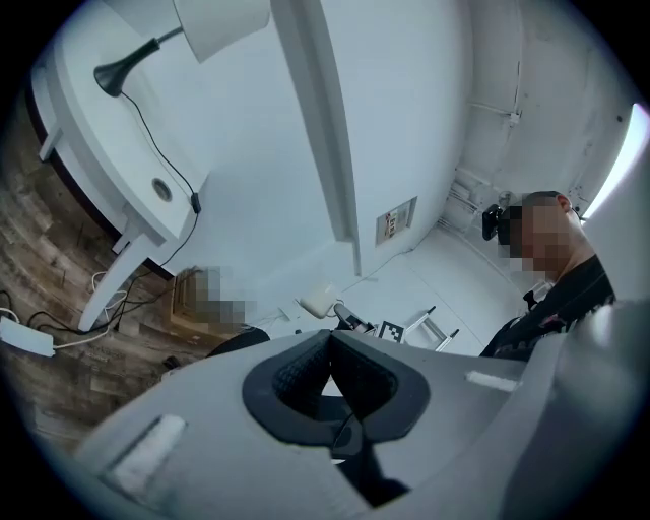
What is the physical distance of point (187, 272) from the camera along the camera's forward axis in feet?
2.563

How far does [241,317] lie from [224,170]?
0.970 m

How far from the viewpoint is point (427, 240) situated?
2084mm

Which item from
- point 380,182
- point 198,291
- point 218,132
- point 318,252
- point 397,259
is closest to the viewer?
point 218,132

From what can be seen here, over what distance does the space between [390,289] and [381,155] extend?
57.91 inches

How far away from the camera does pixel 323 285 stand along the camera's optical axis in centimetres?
42.9

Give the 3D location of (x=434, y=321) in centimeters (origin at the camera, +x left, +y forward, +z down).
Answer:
(-121.9, 146.5, 74.6)

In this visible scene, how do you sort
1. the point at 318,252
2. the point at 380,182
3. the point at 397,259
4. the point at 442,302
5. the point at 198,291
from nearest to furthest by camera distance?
the point at 198,291, the point at 380,182, the point at 318,252, the point at 442,302, the point at 397,259

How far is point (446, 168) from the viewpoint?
127.2 centimetres

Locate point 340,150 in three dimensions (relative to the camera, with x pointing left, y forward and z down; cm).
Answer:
(-8.0, 78.9, -61.0)

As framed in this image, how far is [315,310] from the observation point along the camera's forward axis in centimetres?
40.8

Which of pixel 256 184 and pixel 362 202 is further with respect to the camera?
pixel 362 202

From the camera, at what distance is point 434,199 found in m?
1.557

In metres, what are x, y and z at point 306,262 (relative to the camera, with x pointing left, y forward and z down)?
(0.184, 1.363, 0.059)

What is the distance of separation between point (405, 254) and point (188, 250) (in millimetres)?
2324

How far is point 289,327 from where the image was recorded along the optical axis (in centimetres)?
161.2

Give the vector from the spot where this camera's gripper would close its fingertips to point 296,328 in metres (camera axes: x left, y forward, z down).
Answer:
(0.350, 1.495, 0.757)

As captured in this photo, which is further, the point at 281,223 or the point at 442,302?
the point at 442,302

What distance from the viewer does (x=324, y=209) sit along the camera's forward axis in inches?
43.06

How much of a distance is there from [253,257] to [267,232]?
230mm

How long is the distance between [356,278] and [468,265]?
1.644 m

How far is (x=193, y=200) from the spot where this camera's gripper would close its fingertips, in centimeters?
48.0

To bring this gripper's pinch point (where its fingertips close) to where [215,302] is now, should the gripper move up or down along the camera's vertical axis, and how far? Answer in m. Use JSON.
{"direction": "down", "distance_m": 0.229}

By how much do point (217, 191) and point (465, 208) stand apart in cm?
255.6

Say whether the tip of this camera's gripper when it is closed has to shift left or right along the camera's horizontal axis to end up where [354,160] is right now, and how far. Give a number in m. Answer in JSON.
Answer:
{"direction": "right", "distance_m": 0.151}

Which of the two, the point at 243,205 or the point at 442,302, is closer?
the point at 243,205

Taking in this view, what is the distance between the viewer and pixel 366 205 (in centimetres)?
106.9
